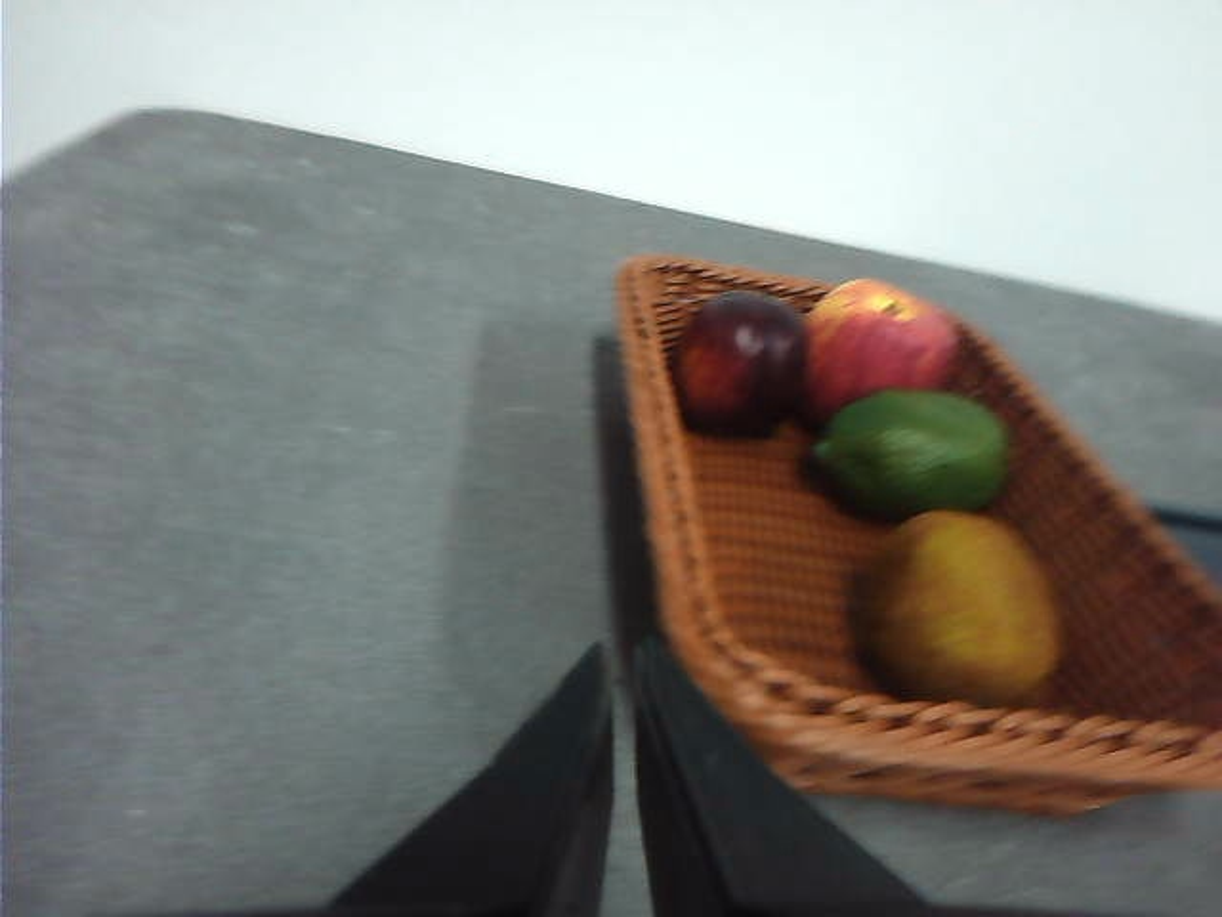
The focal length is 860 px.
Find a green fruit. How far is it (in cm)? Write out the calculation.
Location: (905, 453)
Edge pixels: (814, 454), (1005, 454)
Size in pixels = 1005 - 814 = 191 px
True size ≈ 7.7 cm
Distance = focal length × true size / size in pixels = 860 × 7.7 / 191 = 34.7 cm
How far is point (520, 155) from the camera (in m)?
0.689
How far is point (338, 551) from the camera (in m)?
0.300
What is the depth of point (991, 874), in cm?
25.2
